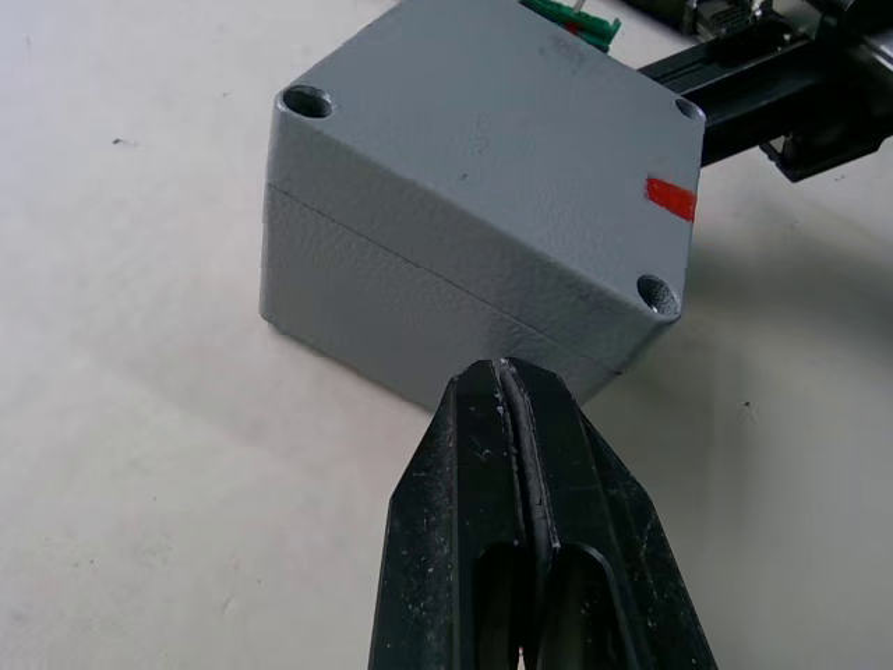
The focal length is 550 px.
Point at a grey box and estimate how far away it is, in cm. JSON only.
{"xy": [463, 212], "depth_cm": 8.3}
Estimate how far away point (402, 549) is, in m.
0.060
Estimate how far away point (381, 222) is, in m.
0.089
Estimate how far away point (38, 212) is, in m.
0.124
